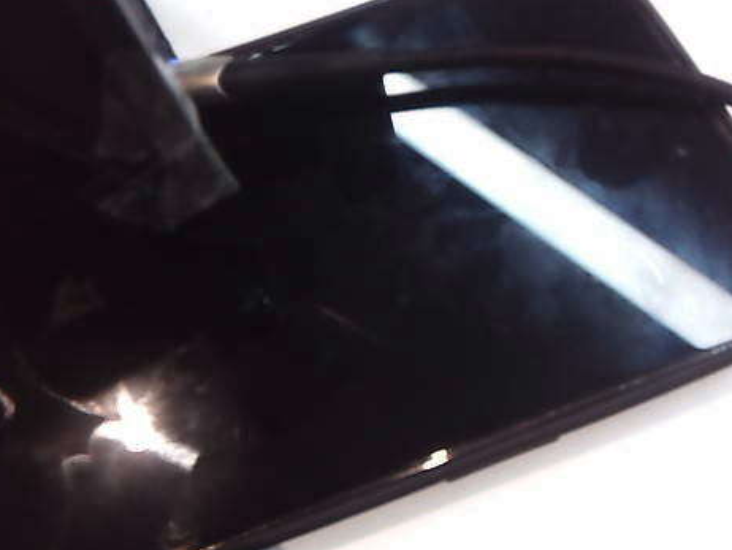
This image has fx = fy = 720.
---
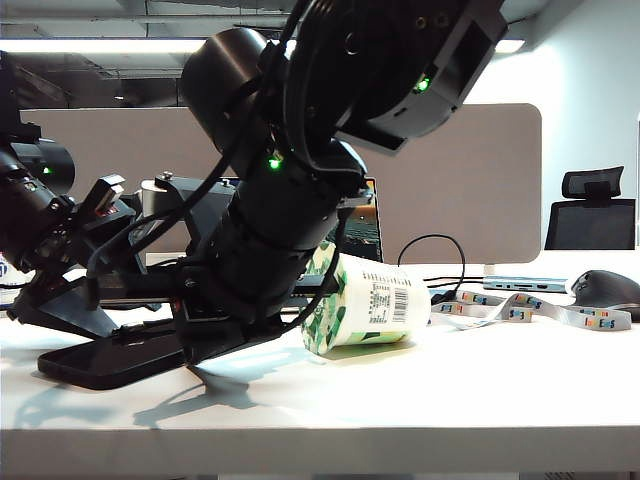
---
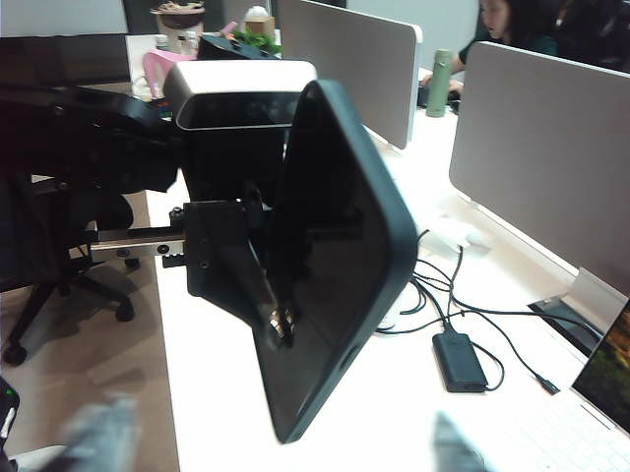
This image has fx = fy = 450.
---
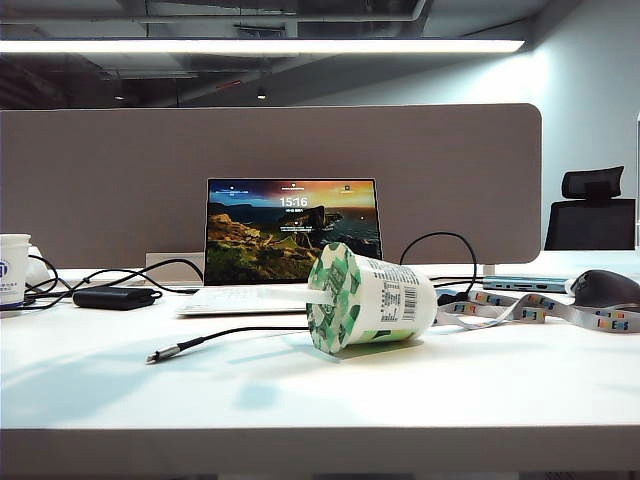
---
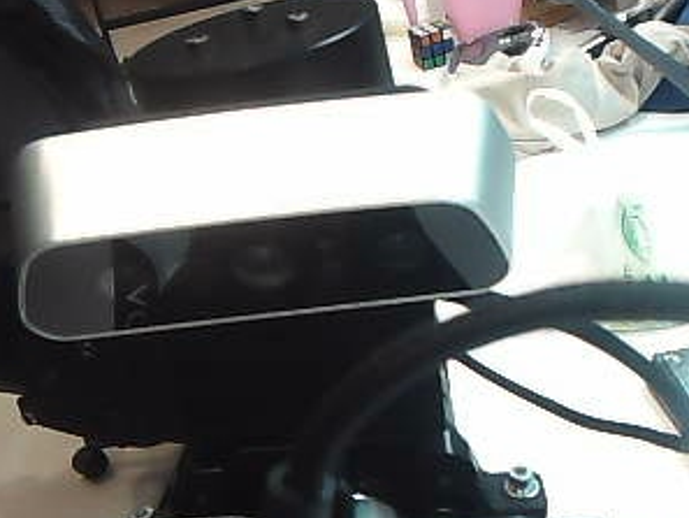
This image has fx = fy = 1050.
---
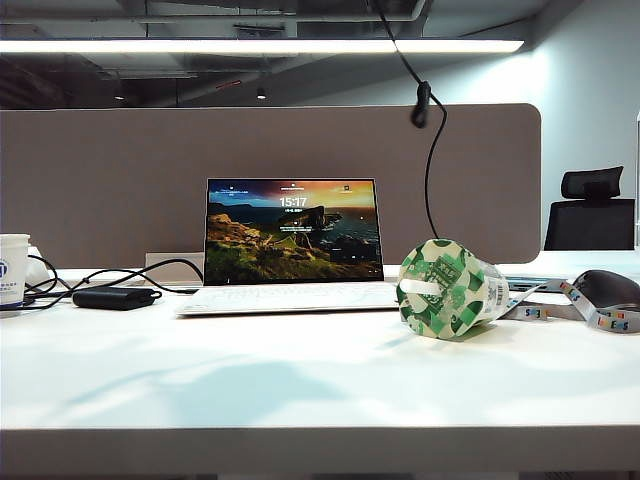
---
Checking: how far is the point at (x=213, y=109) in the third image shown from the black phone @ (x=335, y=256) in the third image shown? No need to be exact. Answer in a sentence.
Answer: Taking depth into account, the point at (x=213, y=109) in the third image shown and the black phone @ (x=335, y=256) in the third image shown are 4 in apart.
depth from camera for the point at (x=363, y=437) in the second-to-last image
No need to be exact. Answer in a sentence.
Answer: The point at (x=363, y=437) in the second-to-last image sits 8 in from the camera.
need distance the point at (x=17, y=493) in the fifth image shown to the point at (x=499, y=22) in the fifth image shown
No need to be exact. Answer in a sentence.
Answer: The estimated distance from the point at (x=499, y=22) in the fifth image shown to the point at (x=17, y=493) in the fifth image shown is 54 in.
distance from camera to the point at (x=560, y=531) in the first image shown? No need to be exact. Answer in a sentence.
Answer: The picture puts the point at (x=560, y=531) in the first image shown at a depth of 4 in.
